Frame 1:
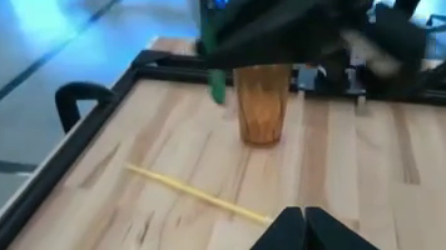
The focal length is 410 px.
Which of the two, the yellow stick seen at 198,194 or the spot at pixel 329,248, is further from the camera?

Of the yellow stick seen at 198,194 and the spot at pixel 329,248, the more remote from the camera is the yellow stick seen at 198,194.

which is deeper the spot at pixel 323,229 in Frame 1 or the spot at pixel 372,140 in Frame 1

Of the spot at pixel 323,229 in Frame 1 and the spot at pixel 372,140 in Frame 1, the one with the larger depth is the spot at pixel 372,140 in Frame 1.

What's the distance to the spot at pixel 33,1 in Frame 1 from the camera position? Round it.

The distance from the camera to the spot at pixel 33,1 in Frame 1 is 363 cm.

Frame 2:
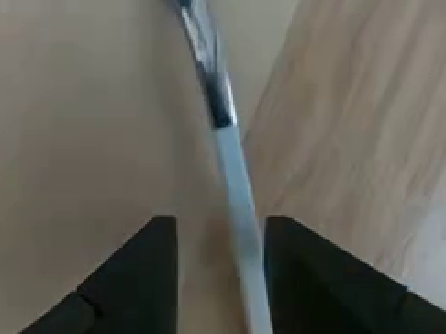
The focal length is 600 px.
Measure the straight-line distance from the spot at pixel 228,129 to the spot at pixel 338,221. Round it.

The actual distance between the spot at pixel 228,129 and the spot at pixel 338,221 is close to 3 cm.

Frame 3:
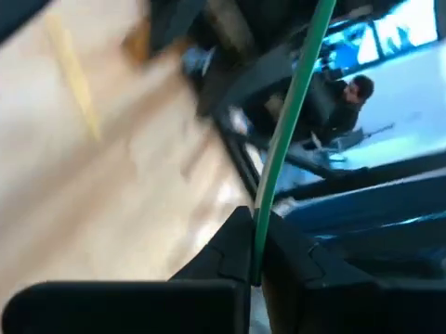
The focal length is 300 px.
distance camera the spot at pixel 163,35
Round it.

The distance from the camera to the spot at pixel 163,35 is 14 cm.

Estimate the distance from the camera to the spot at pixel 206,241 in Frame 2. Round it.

Looking through the camera, the spot at pixel 206,241 in Frame 2 is about 12 cm away.

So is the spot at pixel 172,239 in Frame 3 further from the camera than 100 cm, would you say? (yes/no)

No.

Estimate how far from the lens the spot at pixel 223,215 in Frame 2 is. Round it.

The scene depth at the spot at pixel 223,215 in Frame 2 is 12 cm.

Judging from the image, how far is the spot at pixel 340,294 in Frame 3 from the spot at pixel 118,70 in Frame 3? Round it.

The straight-line distance between the spot at pixel 340,294 in Frame 3 and the spot at pixel 118,70 in Frame 3 is 52 cm.

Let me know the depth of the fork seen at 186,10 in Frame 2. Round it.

The camera sees the fork seen at 186,10 in Frame 2 at a depth of 11 cm.

